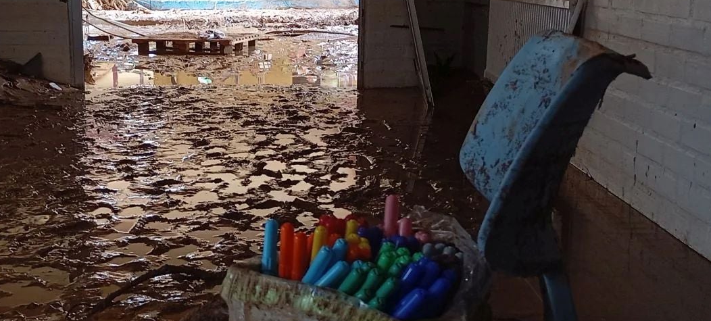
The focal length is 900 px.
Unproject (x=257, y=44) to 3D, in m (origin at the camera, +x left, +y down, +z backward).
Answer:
(1.29, -1.53, -11.79)

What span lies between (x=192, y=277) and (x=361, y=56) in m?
5.16

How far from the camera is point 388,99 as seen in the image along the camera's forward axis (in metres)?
7.72

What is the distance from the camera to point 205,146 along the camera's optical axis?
5503 millimetres

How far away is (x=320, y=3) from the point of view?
17.8m

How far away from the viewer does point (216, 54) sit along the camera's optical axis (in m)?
10.4

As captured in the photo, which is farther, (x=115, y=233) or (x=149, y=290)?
(x=115, y=233)

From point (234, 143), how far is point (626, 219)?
244cm

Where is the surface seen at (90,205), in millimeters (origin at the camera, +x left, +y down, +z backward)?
(1256, 215, -4164)

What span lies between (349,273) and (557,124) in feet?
1.58

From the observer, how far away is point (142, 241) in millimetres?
3658

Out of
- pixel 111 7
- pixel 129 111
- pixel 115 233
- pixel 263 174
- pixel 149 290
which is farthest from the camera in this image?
pixel 111 7

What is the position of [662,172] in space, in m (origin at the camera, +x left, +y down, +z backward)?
(-1.34, 0.06, -4.14)

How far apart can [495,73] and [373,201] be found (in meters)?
3.42

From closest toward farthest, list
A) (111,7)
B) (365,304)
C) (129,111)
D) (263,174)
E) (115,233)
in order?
(365,304) → (115,233) → (263,174) → (129,111) → (111,7)

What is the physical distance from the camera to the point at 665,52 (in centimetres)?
413

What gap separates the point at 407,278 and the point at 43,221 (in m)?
2.67

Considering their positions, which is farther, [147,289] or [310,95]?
[310,95]

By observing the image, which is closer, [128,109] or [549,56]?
[549,56]

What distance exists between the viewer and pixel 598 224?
415 cm

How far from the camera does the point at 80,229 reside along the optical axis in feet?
12.5

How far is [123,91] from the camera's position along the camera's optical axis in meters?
7.78

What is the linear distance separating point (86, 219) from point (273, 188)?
997 millimetres
